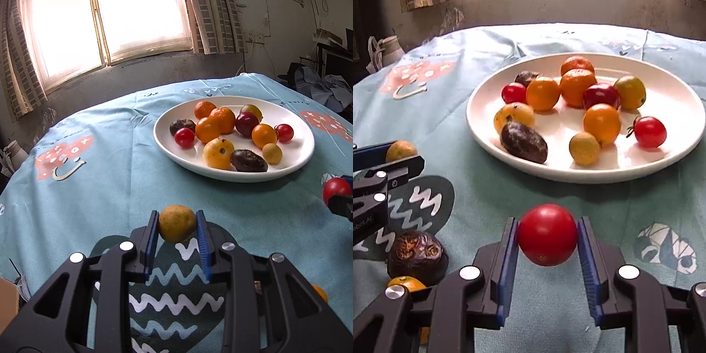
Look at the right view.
Query: The red tomato near (547, 234) from the surface at (603, 17), distance (inches)?
Result: approx. 43.0in
Query: Depth reading at the red tomato near (547, 234) (inches)?
Result: approx. 4.3in
Query: Tell me the distance between the camera and the surface at (683, 294). Use inches.
Result: approx. 2.6in
Query: If I'm looking through this camera, how far away is the white plate near (686, 142) (inches)?
Result: approx. 7.3in
Query: Is the surface at (551, 261) set back farther from the camera than the surface at (561, 82)?
Result: no
